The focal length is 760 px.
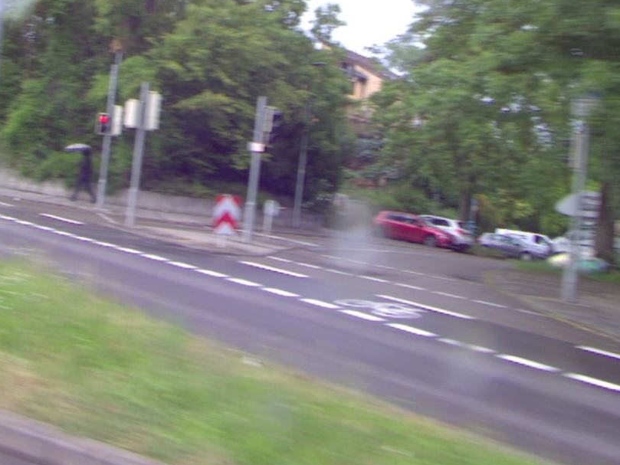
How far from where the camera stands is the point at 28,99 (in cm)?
2496

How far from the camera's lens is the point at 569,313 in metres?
12.6

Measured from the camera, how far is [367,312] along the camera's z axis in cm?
1008

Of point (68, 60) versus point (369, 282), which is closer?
point (369, 282)

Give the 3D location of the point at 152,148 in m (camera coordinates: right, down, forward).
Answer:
(-5.25, -2.68, 24.62)

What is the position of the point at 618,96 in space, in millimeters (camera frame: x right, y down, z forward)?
(4156, -1813, 10824)

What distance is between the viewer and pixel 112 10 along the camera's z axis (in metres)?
24.0

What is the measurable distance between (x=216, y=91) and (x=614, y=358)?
1774cm

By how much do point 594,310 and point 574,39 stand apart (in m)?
4.35

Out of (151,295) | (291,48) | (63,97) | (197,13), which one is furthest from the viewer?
(291,48)

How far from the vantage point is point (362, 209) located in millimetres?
41801

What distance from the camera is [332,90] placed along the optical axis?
28609 millimetres

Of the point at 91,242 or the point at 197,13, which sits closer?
the point at 91,242

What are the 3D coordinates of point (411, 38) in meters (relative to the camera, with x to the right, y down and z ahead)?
(3.35, -6.28, 25.59)

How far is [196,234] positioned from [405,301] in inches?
316

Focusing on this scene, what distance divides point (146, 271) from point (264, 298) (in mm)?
1867

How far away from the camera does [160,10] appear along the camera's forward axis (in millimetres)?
29500

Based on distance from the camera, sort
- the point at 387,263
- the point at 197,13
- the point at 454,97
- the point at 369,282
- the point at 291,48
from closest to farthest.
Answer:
the point at 369,282, the point at 387,263, the point at 454,97, the point at 197,13, the point at 291,48

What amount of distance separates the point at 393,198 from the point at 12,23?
28206mm

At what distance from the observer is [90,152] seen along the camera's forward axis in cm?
2283

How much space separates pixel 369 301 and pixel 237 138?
1432 cm

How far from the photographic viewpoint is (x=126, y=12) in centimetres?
2438
